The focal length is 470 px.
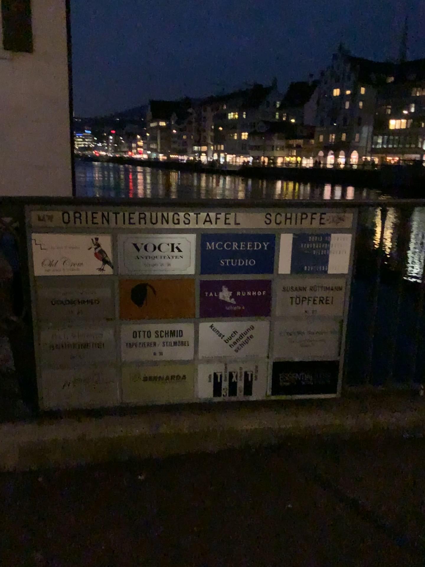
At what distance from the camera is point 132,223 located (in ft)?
6.48

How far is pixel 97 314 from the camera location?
2.05 meters

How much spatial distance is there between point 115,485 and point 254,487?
0.58 m

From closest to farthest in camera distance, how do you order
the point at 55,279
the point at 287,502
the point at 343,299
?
the point at 287,502
the point at 55,279
the point at 343,299

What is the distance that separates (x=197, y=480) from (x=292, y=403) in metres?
0.60

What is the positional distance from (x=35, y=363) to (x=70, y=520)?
0.66 metres

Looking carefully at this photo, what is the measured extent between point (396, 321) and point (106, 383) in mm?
1414

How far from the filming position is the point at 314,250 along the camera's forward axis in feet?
6.86

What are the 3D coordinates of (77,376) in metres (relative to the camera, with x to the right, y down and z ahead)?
(-0.60, 0.44, 2.10)

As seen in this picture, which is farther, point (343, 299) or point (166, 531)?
point (343, 299)

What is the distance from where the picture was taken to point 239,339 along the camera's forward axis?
7.07 feet

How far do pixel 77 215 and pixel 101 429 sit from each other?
0.96 meters

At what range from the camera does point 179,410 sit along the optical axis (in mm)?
2184

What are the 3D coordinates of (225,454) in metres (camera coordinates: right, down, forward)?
(0.06, 0.80, 2.13)

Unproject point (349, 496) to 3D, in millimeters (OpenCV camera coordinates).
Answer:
(550, 871, 1868)

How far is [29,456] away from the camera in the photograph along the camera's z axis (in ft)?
6.76

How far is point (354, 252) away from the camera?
2.12 metres

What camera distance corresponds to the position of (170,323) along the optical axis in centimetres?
209

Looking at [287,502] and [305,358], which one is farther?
[305,358]

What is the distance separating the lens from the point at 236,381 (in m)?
2.22

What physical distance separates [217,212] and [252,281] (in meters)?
0.34

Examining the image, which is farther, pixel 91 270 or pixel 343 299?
pixel 343 299

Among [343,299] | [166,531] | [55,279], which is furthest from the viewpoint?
[343,299]
